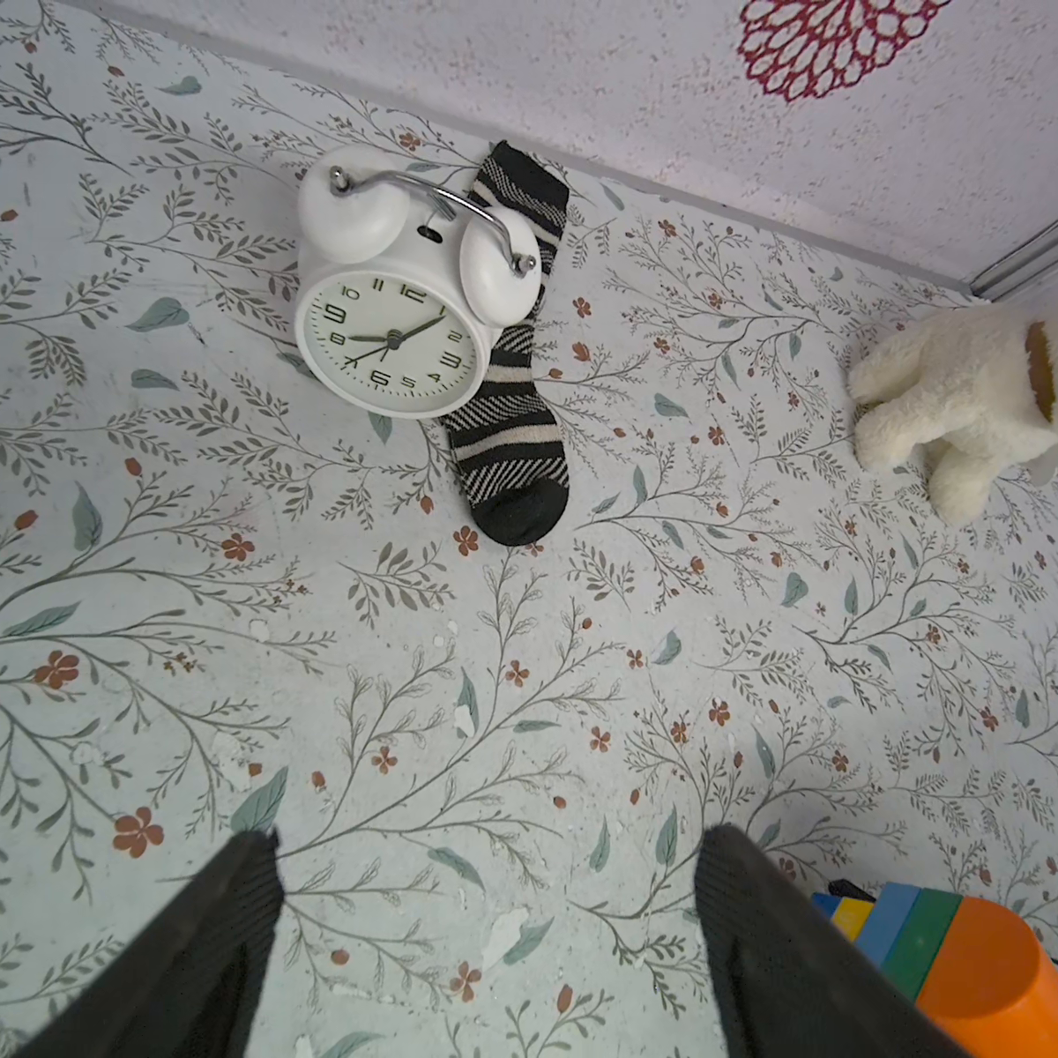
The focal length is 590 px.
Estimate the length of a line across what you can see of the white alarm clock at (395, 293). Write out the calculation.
Actual size ≈ 12.2 cm
Edge pixels: (348, 399), (442, 188)
Size in pixels = sqrt((442 - 348)^2 + (399 - 188)^2) = 231 px
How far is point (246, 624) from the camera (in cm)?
29.6
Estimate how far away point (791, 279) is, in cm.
56.8
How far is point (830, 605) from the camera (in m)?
0.453
